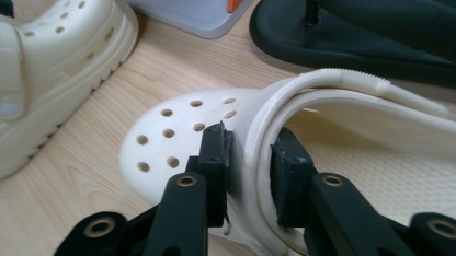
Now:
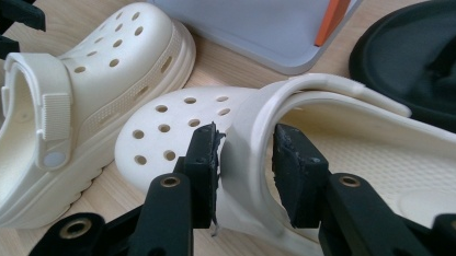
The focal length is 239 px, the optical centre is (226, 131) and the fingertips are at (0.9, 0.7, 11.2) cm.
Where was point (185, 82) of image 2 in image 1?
[130, 52]
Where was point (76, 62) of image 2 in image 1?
[26, 29]
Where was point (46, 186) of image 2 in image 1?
[4, 135]
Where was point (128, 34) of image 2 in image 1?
[73, 7]
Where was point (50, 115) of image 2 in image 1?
[2, 67]
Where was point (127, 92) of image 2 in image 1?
[74, 56]
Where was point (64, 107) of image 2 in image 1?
[14, 63]
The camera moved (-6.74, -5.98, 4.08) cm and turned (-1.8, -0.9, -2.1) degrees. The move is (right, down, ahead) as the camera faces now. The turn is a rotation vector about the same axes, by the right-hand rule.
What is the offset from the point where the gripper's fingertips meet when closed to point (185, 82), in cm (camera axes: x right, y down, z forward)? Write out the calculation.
In image 1: (130, 52)
Lens distortion: small
Corrected for the turn = (130, 52) rotated by (1.8, 0.9, 2.1) degrees = (136, 41)
Disparity in x = 136 - 185 = -49 px
Pixels from centre = 136 - 226 = -90 px
Depth = (focal length · move right - pixels from centre · move ahead) / disparity = (239 · (-6.74) - (-90) · 4.08) / (-49) = (-1610.86 - (-367.2)) / (-49) = -1243.66 / (-49) = 25.4 cm
Right of the camera = (x - centre x) · depth / focal length = (185 - 226) · 25.4 / 239 = -4.4 cm
Down from the camera = (y - centre y) · depth / focal length = (82 - 131) · 25.4 / 239 = -5.2 cm
Offset = (right, down, depth) - fingertips = (-4.4, -5.2, 25.4) - (0.9, 0.7, 11.2) = (-5.3, -5.9, 14.2) cm
Between the fingers? no
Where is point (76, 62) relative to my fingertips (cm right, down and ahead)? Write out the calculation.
In image 1: (26, 29)
Lens distortion: small
Corrected for the turn = (26, 29) rotated by (1.8, 0.9, 2.1) degrees = (33, 14)
Disparity in y = 14 - 62 = -48 px
Pixels from centre = 14 - 131 = -117 px
Depth = (focal length · move down - pixels from centre · move ahead) / disparity = (239 · (-5.98) - (-117) · 4.08) / (-48) = (-1429.22 - (-477.36)) / (-48) = -951.86 / (-48) = 19.8 cm
Right of the camera = (x - centre x) · depth / focal length = (76 - 226) · 19.8 / 239 = -12.4 cm
Down from the camera = (y - centre y) · depth / focal length = (62 - 131) · 19.8 / 239 = -5.7 cm
Offset = (right, down, depth) - fingertips = (-12.4, -5.7, 19.8) - (0.9, 0.7, 11.2) = (-13.3, -6.4, 8.6) cm
Between the fingers? no
